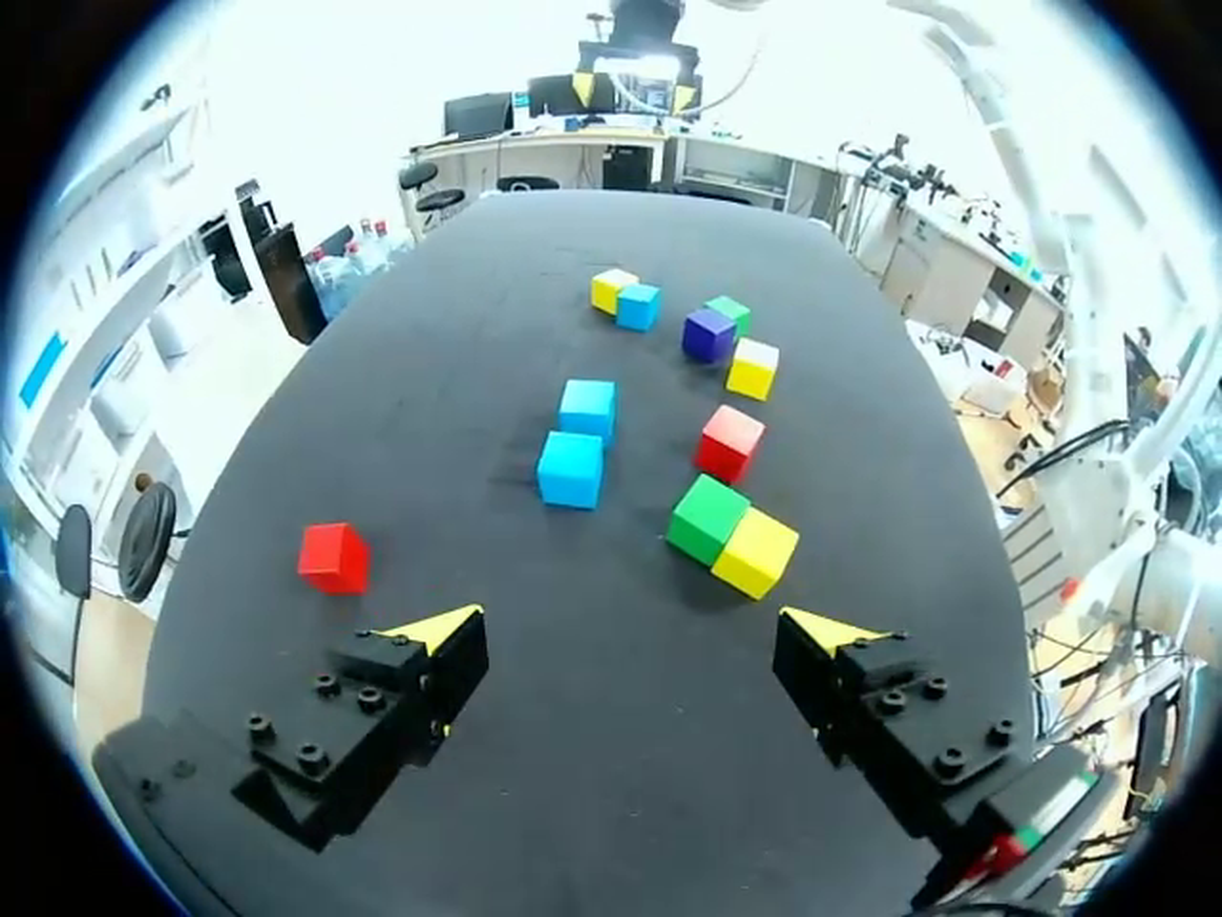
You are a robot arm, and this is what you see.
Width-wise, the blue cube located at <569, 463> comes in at 3 cm.
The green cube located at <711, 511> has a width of 3 cm.
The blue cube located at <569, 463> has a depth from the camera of 21 cm.
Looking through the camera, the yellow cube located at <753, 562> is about 18 cm away.
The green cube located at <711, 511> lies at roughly 20 cm from the camera.
